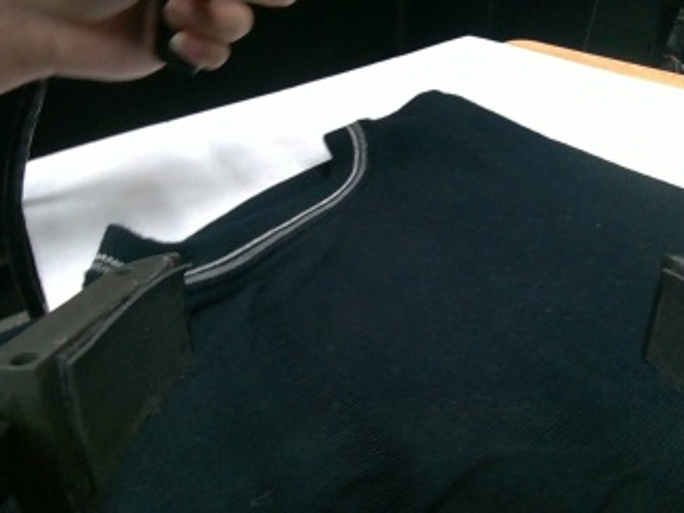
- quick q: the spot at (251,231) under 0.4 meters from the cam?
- yes
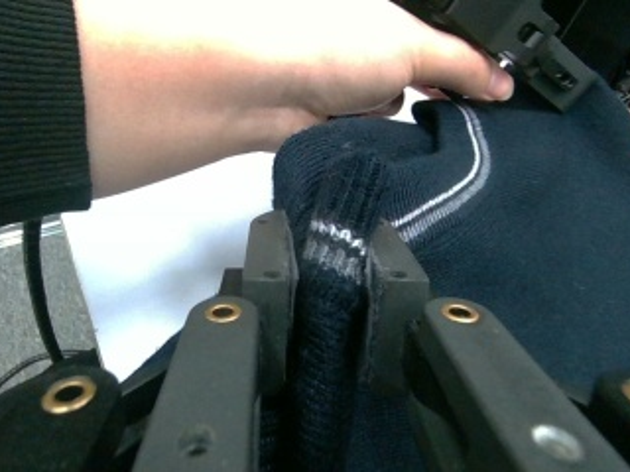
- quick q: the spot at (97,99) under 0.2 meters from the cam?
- yes
